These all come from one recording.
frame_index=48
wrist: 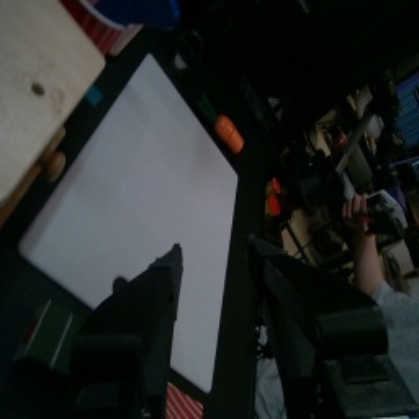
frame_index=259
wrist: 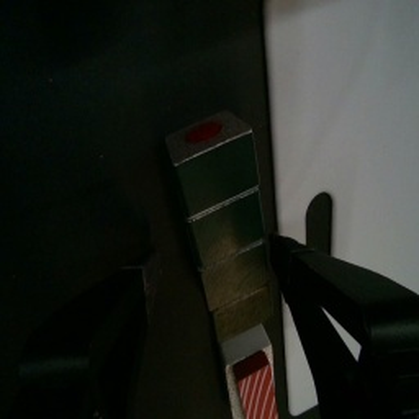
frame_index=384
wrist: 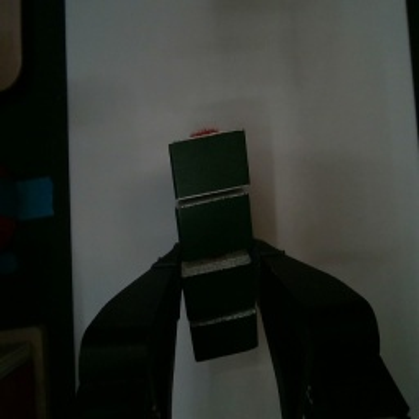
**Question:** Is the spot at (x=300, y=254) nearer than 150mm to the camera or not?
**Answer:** No

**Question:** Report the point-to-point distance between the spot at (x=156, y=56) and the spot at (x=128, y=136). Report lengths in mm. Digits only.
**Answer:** 51

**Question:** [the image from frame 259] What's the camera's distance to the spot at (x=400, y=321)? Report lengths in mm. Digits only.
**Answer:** 73

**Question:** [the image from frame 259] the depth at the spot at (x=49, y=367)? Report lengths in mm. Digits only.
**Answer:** 68

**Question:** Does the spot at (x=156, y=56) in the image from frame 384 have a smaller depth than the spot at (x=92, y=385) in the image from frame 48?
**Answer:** No

